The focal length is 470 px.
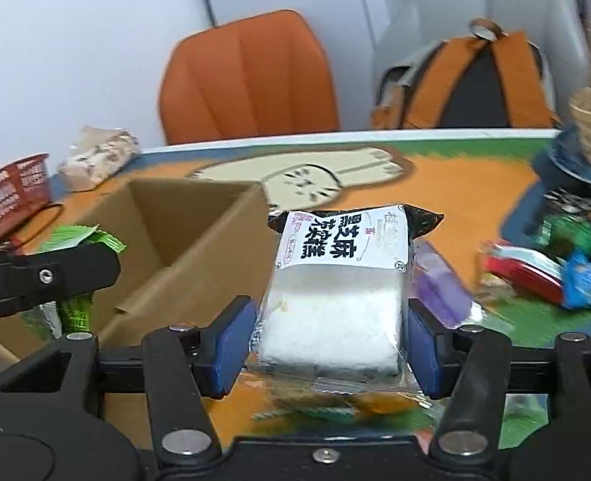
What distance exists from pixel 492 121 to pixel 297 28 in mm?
645

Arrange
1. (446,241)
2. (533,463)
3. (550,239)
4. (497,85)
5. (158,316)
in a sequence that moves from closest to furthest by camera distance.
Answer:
(533,463) < (158,316) < (550,239) < (446,241) < (497,85)

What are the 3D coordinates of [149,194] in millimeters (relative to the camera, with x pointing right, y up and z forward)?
(-132, 39, 412)

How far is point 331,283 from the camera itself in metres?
0.139

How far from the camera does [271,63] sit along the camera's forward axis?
1.192 metres

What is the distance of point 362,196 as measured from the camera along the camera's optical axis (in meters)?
0.497

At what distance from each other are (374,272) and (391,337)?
0.073 ft

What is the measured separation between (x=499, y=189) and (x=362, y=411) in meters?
0.283

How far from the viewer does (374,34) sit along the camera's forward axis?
3.748 ft

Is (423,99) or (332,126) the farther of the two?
(332,126)

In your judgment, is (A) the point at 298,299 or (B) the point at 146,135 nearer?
(A) the point at 298,299

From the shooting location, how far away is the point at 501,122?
71.0cm

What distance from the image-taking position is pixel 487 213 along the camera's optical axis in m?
0.410

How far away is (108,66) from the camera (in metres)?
1.069

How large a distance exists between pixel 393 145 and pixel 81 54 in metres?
0.832

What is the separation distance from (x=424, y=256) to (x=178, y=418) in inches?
11.43

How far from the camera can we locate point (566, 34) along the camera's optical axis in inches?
26.52

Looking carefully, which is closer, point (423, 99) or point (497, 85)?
point (497, 85)

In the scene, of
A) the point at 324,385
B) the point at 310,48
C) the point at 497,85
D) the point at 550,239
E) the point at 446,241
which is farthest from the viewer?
the point at 310,48

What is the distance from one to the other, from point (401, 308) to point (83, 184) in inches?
29.73

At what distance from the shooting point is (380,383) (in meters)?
0.127

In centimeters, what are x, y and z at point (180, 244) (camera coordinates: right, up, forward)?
(-10.5, -0.4, 42.4)

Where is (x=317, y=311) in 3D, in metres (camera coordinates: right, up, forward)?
(0.006, -0.020, 0.134)
